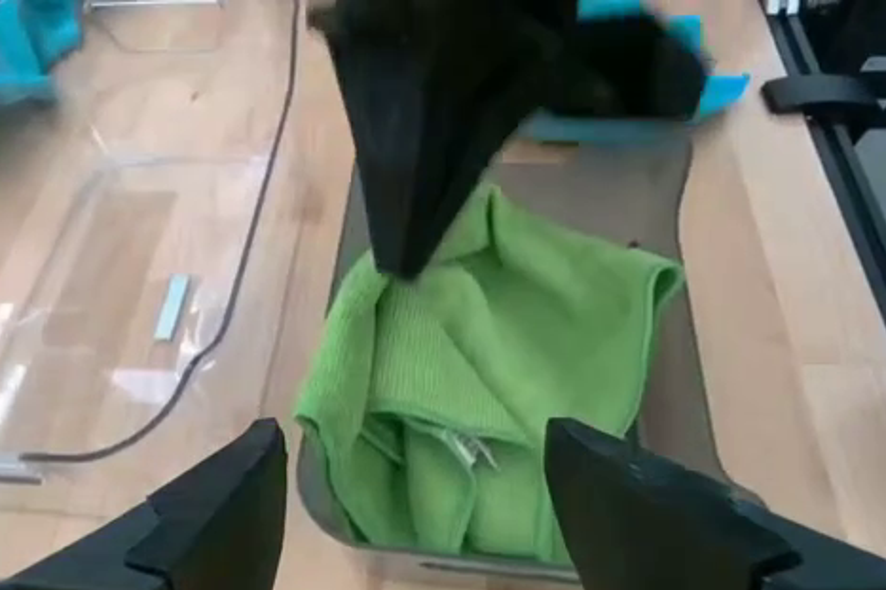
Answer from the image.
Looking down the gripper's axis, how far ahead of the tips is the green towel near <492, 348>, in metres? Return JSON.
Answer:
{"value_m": 0.134}
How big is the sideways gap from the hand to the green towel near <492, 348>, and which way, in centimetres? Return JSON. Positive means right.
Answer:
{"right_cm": 4.4}
